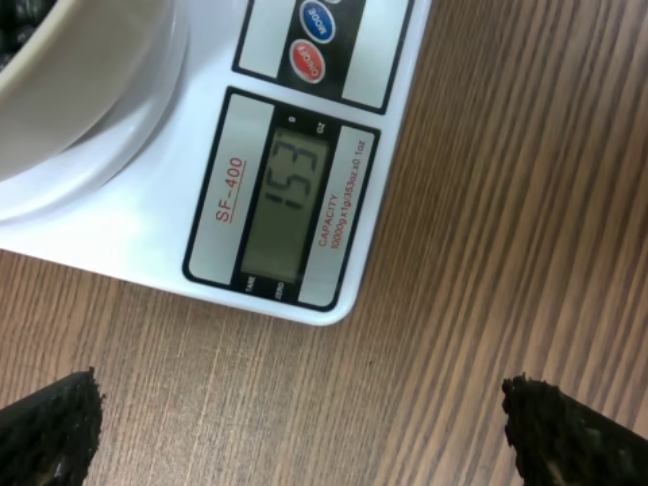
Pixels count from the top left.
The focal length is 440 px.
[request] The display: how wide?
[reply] 2.0 cm.
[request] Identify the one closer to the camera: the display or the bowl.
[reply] The bowl.
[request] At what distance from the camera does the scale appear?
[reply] 15.1 cm.
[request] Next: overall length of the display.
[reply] 5.1 cm.
